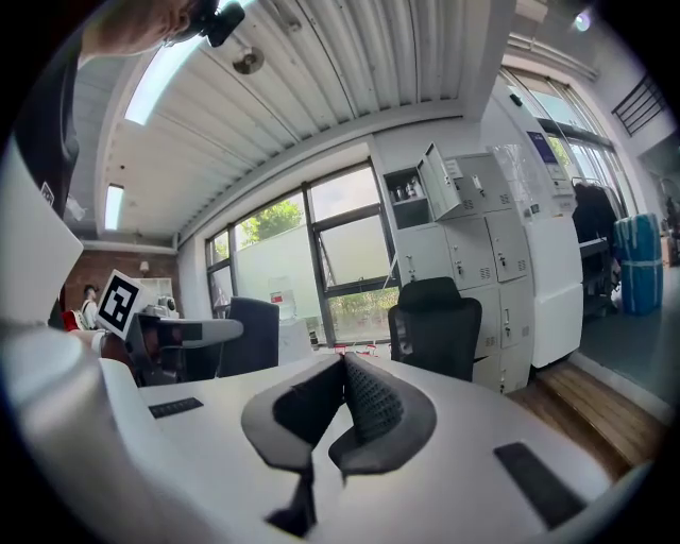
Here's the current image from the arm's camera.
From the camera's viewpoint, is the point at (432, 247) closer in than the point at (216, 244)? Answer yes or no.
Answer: yes
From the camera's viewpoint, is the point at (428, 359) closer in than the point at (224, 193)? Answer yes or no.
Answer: yes
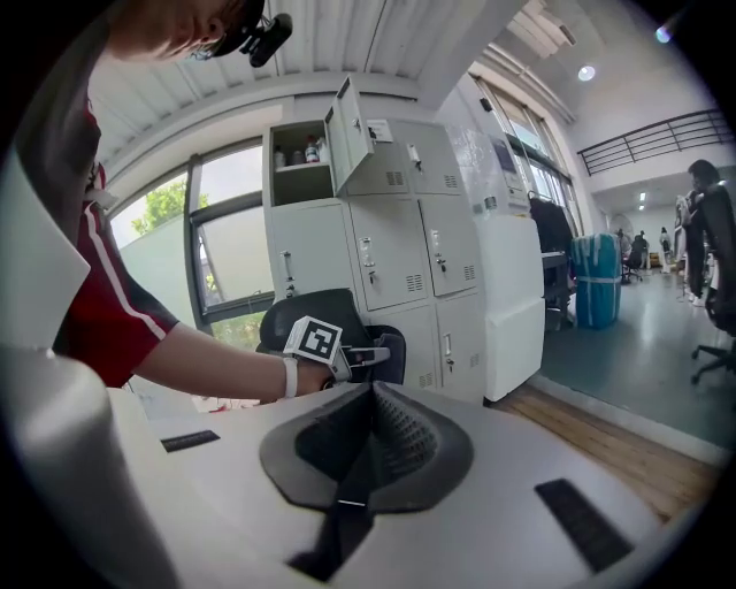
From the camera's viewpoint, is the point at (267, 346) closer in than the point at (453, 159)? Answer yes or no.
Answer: yes
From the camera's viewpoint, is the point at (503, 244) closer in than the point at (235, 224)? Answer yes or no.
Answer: yes
